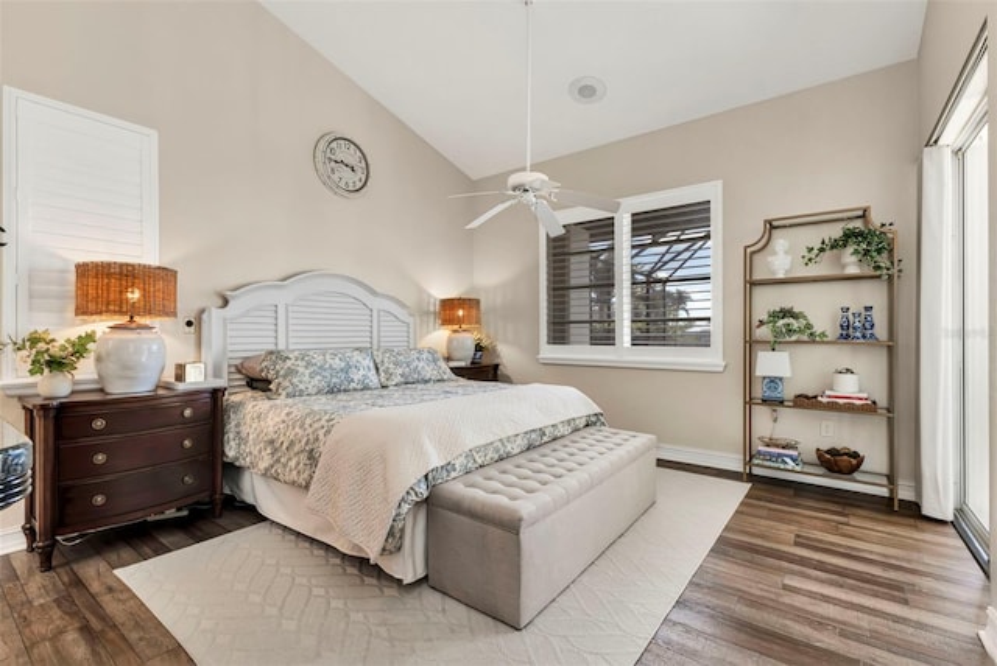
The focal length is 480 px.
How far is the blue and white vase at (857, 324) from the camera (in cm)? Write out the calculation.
Edge pixels: (857, 309), (857, 340)
Real size ≈ 21.9 cm
Size in pixels = 340 - 309 = 31 px
Distance from the camera = focal length × real size / size in pixels = 480 × 21.9 / 31 = 339.1 cm
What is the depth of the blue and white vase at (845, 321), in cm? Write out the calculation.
Edge pixels: (844, 306), (844, 340)
Real size ≈ 24.8 cm
Size in pixels = 340 - 306 = 34 px
Distance from the camera = focal length × real size / size in pixels = 480 × 24.8 / 34 = 350.1 cm
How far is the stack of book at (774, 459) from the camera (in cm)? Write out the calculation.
Edge pixels: (754, 454), (801, 460)
Real size ≈ 36.2 cm
Size in pixels = √((801 - 754)² + (460 - 454)²) = 47 px
Distance from the camera = focal length × real size / size in pixels = 480 × 36.2 / 47 = 369.7 cm
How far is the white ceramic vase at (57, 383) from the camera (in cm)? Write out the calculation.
Edge pixels: (36, 385), (73, 385)
Real size ≈ 19.1 cm
Size in pixels = 73 - 36 = 37 px
Distance from the camera = focal length × real size / size in pixels = 480 × 19.1 / 37 = 247.8 cm
